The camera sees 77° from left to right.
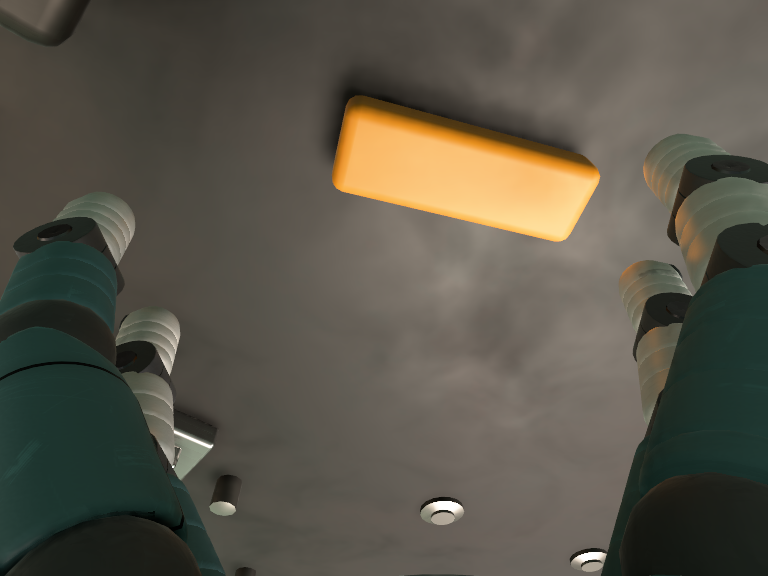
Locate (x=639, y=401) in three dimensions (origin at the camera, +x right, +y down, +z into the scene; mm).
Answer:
(144, 64, 271)

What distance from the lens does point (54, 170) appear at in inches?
7.32

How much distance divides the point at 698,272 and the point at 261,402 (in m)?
0.228

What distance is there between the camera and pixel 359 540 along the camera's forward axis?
0.353 metres

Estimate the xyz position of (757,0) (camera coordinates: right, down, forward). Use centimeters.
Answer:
(12.2, -9.4, 15.7)

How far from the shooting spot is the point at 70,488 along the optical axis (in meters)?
0.048

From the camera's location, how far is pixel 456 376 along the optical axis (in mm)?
256

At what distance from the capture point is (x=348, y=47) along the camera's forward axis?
16.3cm

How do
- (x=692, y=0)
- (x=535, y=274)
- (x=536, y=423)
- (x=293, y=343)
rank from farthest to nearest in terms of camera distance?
(x=536, y=423)
(x=293, y=343)
(x=535, y=274)
(x=692, y=0)

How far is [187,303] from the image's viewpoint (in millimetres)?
224

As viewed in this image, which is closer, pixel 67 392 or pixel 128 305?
pixel 67 392

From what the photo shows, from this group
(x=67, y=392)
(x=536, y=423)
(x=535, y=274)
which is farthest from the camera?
(x=536, y=423)

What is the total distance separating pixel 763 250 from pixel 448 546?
1.156 ft

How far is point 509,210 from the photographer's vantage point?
178 millimetres

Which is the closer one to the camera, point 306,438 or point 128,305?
point 128,305

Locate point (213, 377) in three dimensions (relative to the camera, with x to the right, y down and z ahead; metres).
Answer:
(-0.090, 0.047, 0.253)

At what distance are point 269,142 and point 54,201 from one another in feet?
0.303

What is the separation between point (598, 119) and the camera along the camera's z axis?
0.179 metres

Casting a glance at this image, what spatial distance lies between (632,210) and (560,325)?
0.065 metres

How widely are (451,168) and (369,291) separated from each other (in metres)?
0.076

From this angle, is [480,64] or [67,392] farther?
[480,64]

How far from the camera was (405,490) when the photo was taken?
0.317 meters

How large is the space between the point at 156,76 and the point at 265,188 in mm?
53
